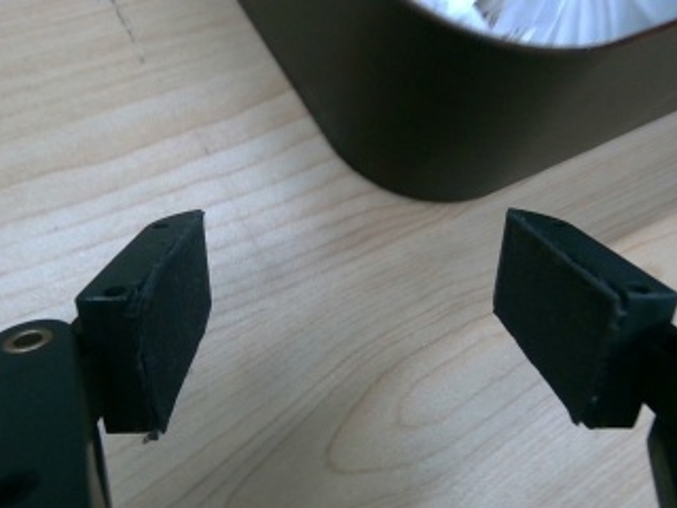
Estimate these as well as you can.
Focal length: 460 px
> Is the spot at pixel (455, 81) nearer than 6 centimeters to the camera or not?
Nope.
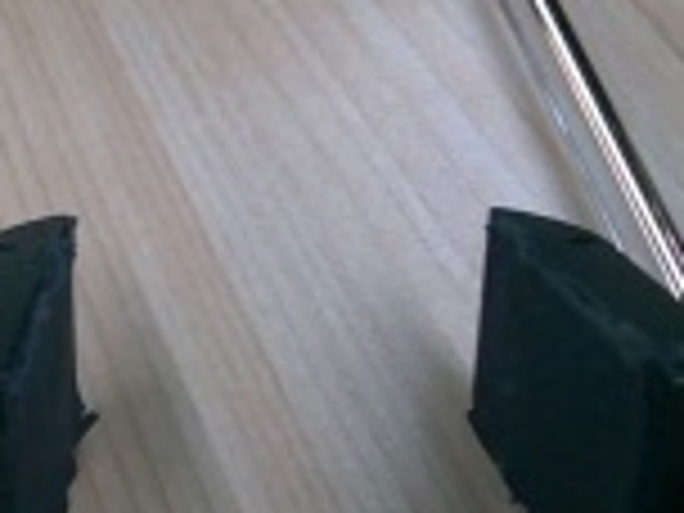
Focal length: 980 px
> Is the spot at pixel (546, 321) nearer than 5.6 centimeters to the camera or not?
Nope.
